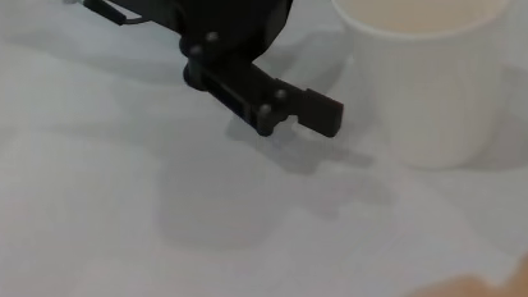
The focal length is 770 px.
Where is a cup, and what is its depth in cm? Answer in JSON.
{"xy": [422, 7], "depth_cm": 35.1}
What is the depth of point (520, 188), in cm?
33.5
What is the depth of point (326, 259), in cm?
32.0
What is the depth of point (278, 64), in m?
0.426
